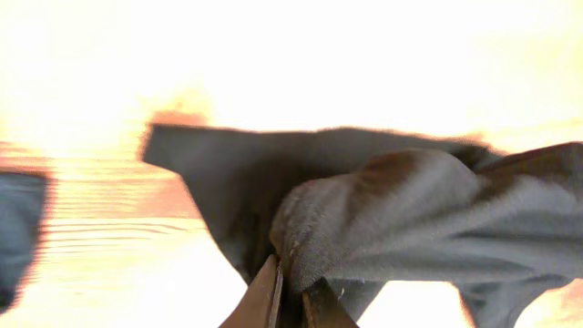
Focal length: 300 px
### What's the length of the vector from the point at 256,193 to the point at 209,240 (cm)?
My estimate is 7.1cm.

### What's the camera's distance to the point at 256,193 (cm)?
About 31.5cm.

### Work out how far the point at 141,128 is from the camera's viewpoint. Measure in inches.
That's 11.3in.

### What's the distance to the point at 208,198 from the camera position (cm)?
I'd say 30.7cm.

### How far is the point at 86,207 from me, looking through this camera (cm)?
Around 28.9cm.

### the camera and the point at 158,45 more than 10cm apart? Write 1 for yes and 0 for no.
1

